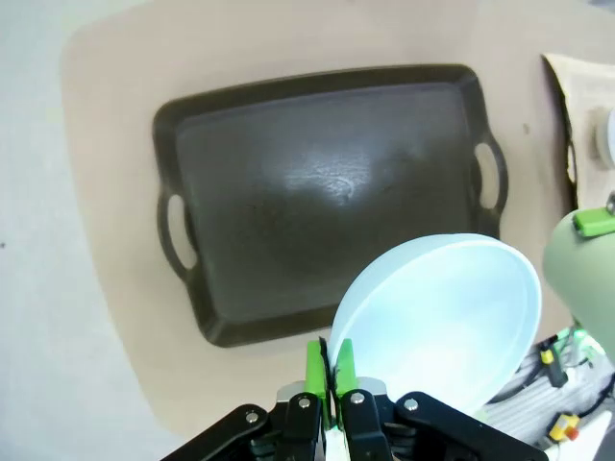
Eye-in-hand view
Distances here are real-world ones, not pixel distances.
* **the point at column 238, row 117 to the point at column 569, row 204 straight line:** 509 mm
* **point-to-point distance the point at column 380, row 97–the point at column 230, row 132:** 186 mm
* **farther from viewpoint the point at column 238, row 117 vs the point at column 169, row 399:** the point at column 169, row 399
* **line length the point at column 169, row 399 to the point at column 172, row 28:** 470 mm
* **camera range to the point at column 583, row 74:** 359 mm
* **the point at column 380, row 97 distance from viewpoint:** 397 mm
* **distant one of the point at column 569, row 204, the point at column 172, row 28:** the point at column 569, row 204
